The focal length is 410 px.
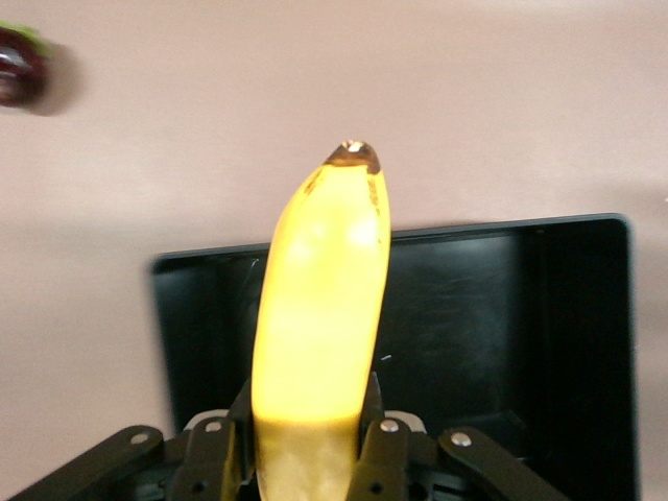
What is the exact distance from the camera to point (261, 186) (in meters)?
0.36

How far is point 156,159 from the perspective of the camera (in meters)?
0.35

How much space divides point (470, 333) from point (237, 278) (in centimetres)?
21.5

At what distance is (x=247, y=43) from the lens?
1.138ft

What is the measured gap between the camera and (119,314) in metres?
0.37

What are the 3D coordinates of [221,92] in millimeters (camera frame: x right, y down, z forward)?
(-101, -142, 350)

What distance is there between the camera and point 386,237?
0.379ft

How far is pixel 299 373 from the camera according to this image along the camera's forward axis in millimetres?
117

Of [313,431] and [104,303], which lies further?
[104,303]

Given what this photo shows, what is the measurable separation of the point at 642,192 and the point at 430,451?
0.36 m

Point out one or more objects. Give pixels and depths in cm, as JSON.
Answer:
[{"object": "banana", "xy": [318, 325], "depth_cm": 11.4}]

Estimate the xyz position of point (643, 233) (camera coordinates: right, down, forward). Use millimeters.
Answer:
(275, -20, 360)

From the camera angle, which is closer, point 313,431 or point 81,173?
point 313,431

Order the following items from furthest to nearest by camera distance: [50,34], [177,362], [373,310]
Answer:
[50,34] → [177,362] → [373,310]

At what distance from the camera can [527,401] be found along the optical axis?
370 mm

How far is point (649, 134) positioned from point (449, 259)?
0.21 metres

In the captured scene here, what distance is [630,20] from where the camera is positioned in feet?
1.13

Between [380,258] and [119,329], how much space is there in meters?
0.34
